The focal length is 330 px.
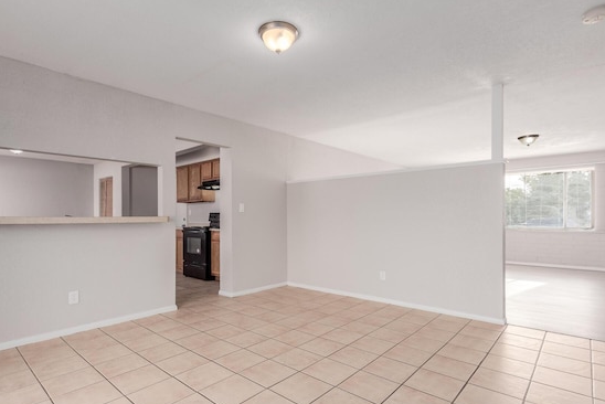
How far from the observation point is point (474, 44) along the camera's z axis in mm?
2812

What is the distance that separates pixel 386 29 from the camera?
256cm

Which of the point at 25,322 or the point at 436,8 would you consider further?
the point at 25,322

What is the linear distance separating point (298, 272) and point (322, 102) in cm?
268

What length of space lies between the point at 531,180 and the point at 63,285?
30.8ft

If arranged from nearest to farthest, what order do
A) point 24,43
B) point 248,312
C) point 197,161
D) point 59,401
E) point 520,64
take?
point 59,401 < point 24,43 < point 520,64 < point 248,312 < point 197,161

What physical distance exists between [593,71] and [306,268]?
4.13 metres

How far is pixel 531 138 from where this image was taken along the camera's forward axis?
548 cm

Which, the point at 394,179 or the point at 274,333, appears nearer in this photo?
the point at 274,333

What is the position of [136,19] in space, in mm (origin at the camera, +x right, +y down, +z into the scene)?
(-1198, -1311, 2388)

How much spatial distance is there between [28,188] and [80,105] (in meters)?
5.15

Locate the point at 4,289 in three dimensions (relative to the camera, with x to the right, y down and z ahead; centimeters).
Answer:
(-260, 77, 279)

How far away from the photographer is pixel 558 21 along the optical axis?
2464 millimetres

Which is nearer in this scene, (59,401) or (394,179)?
(59,401)

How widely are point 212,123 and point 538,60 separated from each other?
12.1 ft

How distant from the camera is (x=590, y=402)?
6.52 ft

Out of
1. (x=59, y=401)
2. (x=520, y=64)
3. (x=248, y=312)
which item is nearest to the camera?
(x=59, y=401)

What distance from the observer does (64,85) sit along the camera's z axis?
10.6 ft

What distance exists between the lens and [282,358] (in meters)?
2.58

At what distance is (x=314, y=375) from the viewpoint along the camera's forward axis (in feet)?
7.53

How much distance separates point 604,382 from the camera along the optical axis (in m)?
2.23

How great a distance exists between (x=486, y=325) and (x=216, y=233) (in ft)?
13.8

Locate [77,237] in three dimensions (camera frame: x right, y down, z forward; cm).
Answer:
(-226, 36, 324)
